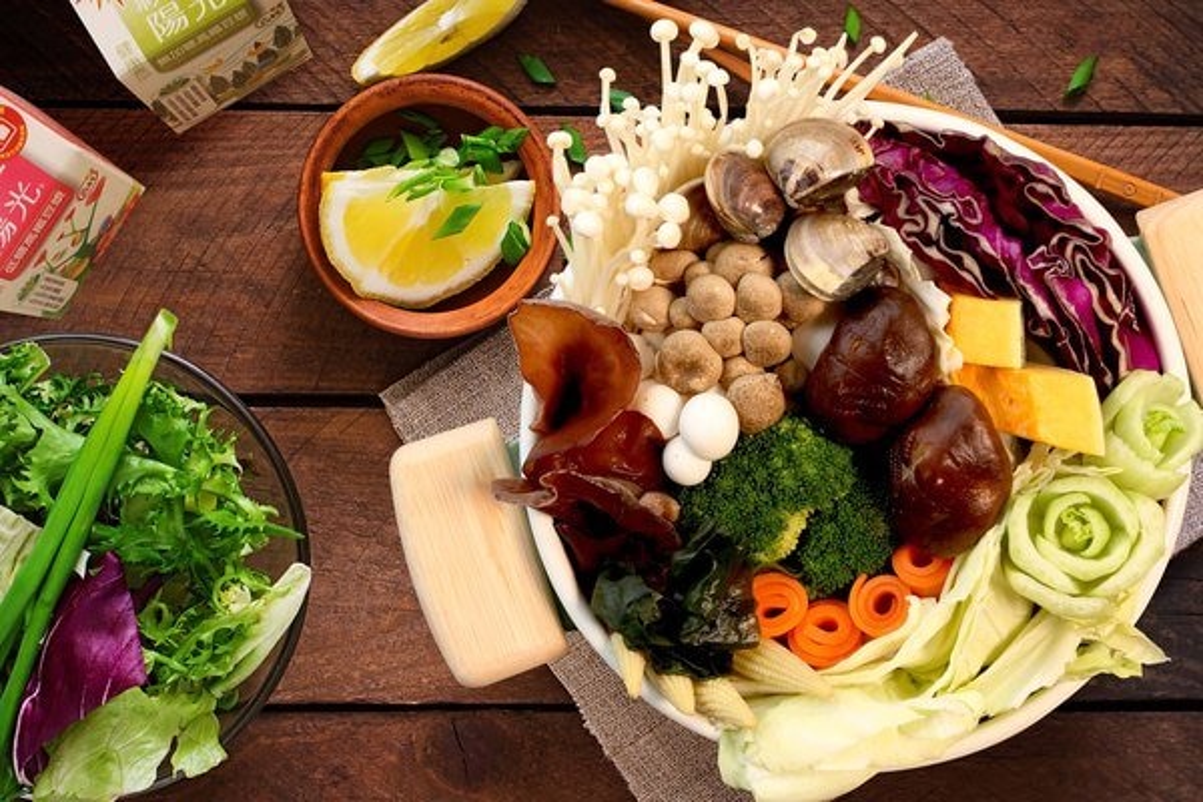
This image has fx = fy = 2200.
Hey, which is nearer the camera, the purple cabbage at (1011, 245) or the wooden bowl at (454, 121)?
purple cabbage
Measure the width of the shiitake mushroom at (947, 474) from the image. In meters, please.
0.056
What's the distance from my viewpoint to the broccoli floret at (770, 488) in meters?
0.751
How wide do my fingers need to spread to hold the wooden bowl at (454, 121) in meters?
0.102
